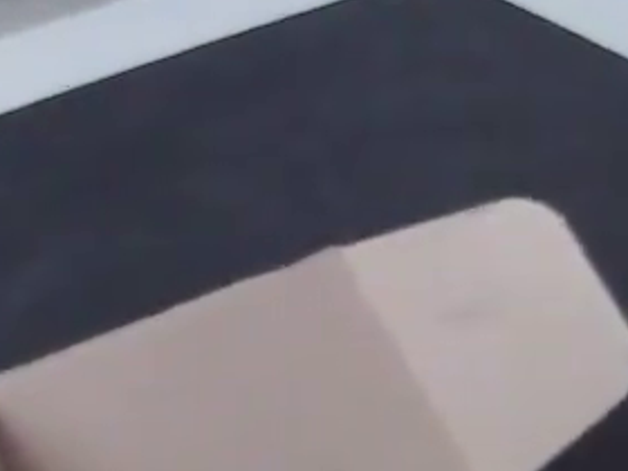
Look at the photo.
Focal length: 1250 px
Where along the depth axis is pixel <225, 126>, counting from the camera?
A: 135 centimetres
B: 199 centimetres
C: 62 centimetres
D: 92 centimetres
D: 92 centimetres
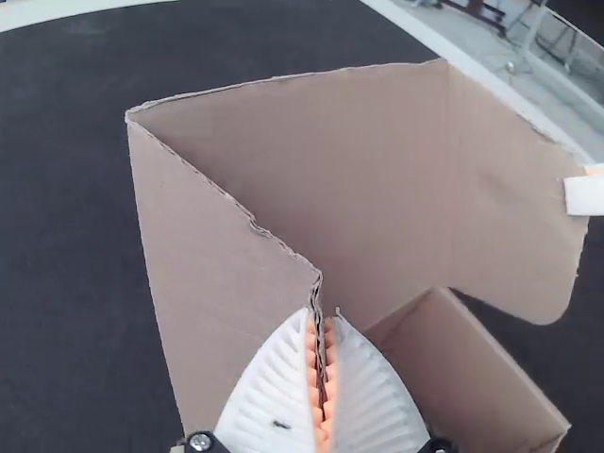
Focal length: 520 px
Where along the depth axis is pixel <38, 149>, counting from the camera?
A: 22 centimetres
B: 40 centimetres
B: 40 centimetres
